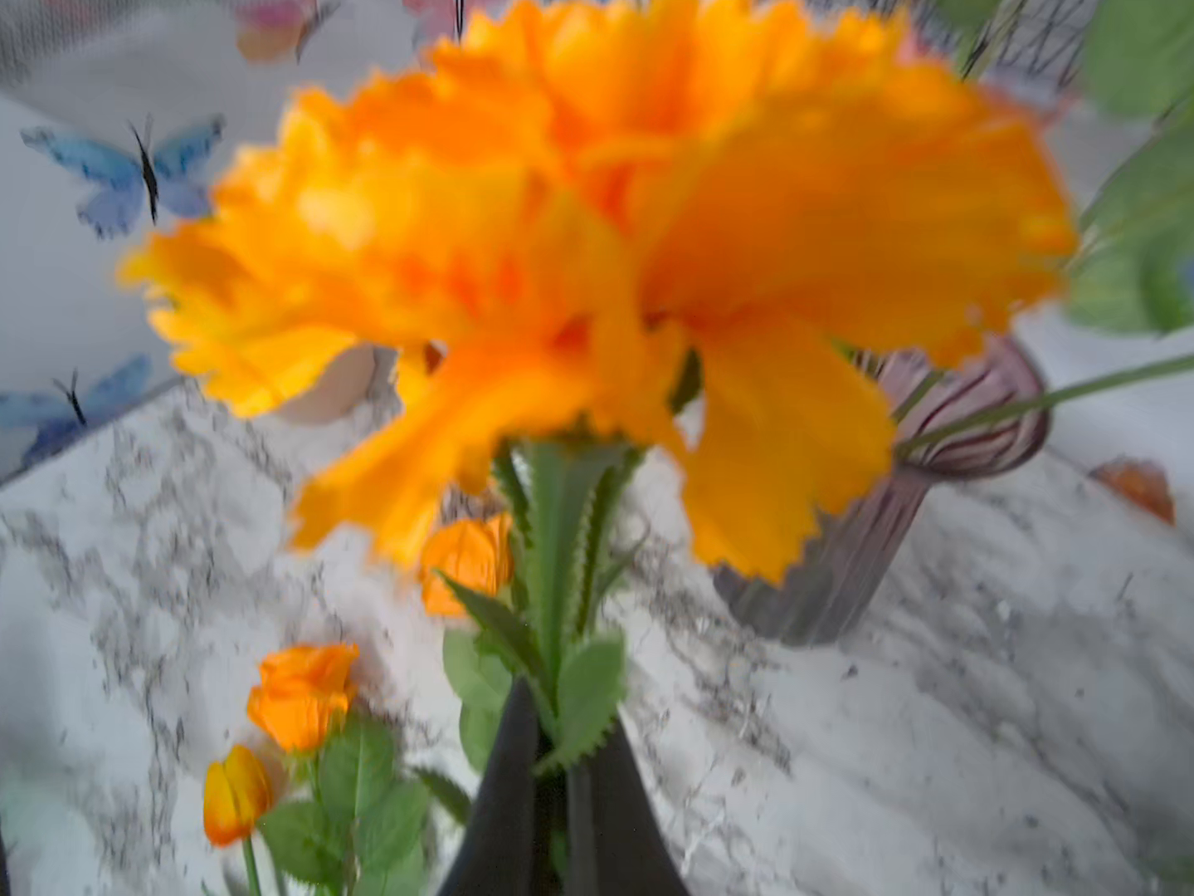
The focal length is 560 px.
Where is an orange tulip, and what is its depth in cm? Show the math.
Location: (299, 703)
Edges: (251, 692), (351, 701)
Apparent size = √((351 − 251)² + (701 − 692)²) = 100 px
Actual size ≈ 5.8 cm
Depth = focal length × actual size / apparent size = 560 × 5.8 / 100 = 32.5 cm
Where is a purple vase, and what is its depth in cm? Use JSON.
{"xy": [801, 614], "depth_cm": 32.6}
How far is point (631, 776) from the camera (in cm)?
7.1
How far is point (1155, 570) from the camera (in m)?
0.389
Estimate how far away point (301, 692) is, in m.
0.322
